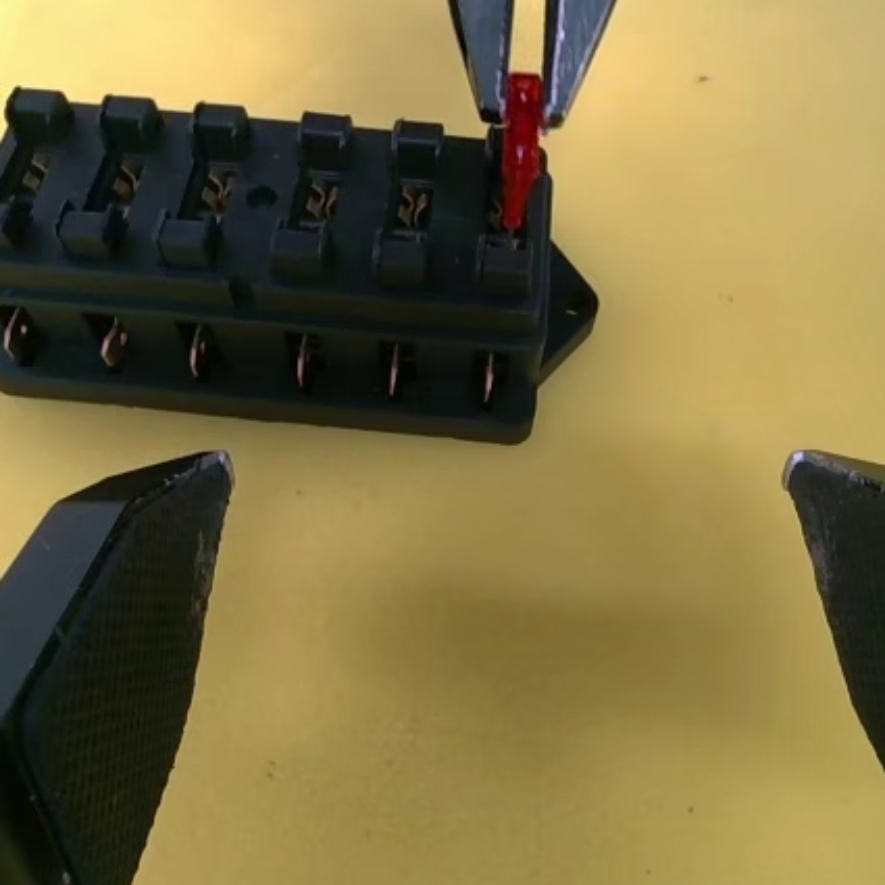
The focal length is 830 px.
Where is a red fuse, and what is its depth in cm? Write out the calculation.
Pixel: (525, 121)
Endpoints: (516, 228), (525, 74)
Apparent size = √((525 − 516)² + (228 − 74)²) = 154 px
True size ≈ 2.3 cm
Distance from the camera = focal length × true size ÷ apparent size = 830 × 2.3 ÷ 154 = 12.4 cm
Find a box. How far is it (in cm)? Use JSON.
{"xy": [265, 302], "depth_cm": 13.3}
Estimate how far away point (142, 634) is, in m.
0.074
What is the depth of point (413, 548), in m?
0.141
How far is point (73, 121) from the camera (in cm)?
14.3
